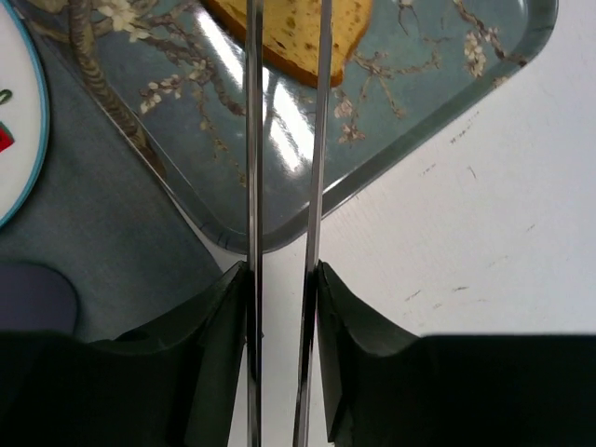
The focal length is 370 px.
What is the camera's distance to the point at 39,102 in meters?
0.22

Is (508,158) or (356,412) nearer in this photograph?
(356,412)

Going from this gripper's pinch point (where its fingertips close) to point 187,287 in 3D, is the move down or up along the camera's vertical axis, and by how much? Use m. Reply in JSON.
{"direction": "down", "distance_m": 0.025}

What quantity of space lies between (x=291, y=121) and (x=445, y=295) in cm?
19.2

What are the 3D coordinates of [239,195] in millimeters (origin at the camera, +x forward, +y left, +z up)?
(261, 42, 24)

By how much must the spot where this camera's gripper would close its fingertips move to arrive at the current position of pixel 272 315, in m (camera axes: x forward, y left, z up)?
(0.135, 0.014, -0.051)

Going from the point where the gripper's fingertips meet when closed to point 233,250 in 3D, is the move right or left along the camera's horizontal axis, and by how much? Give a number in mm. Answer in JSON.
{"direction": "left", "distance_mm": 39}

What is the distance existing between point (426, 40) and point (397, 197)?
0.380 ft

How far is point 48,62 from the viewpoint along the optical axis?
0.728 feet

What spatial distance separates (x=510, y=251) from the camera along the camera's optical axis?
0.31m

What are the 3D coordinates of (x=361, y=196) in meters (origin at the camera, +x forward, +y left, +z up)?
(0.280, -0.049, 0.025)

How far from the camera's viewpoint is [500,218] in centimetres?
30.3

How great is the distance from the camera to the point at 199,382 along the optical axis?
0.243 ft

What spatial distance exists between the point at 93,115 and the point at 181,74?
62mm

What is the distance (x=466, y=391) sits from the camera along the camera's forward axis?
0.03 m

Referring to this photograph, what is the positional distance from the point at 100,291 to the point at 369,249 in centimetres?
20.0

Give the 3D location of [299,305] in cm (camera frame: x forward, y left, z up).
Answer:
(28.7, -0.1, -6.0)

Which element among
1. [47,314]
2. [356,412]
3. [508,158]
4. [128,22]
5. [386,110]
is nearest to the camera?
[356,412]

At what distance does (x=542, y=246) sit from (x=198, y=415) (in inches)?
13.24

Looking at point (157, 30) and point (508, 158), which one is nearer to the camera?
point (157, 30)

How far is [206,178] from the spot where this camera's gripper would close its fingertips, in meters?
0.13

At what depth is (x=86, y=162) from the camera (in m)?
0.23

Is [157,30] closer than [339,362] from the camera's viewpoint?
No

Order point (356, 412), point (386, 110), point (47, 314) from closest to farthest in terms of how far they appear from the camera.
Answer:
1. point (356, 412)
2. point (47, 314)
3. point (386, 110)

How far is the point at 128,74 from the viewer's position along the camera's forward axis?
236 mm

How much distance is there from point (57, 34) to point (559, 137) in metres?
0.37

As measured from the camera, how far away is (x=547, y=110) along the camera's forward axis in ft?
0.96
